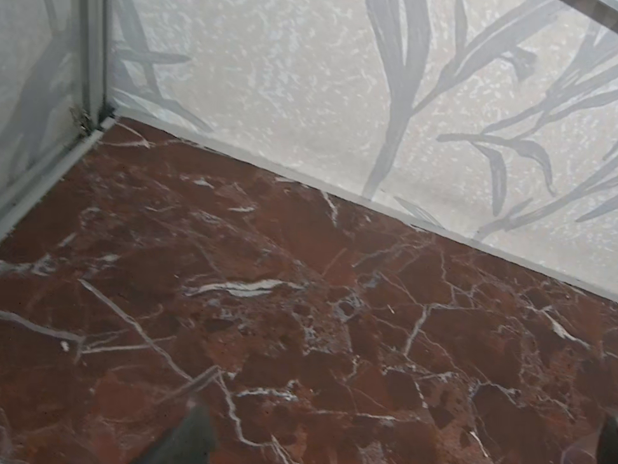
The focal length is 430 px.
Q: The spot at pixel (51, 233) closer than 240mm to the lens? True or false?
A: false
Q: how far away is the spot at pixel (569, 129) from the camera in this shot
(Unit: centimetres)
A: ~53.5cm
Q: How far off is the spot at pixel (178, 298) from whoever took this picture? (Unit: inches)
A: ~18.8in
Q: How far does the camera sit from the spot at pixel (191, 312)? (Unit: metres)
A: ~0.473m
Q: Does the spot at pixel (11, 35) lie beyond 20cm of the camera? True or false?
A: true
